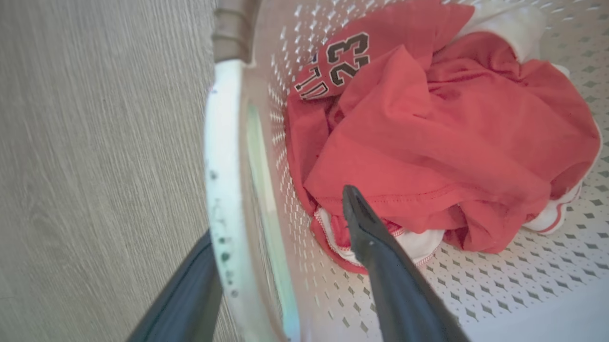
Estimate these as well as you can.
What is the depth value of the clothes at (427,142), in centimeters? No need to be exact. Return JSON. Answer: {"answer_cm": 15}
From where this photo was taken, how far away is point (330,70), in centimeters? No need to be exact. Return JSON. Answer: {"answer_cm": 16}
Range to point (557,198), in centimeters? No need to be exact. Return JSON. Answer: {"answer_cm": 19}
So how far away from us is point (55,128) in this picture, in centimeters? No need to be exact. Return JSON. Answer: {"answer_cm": 20}
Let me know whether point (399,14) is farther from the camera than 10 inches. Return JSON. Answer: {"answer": false}
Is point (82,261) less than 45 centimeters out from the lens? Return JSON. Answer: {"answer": true}
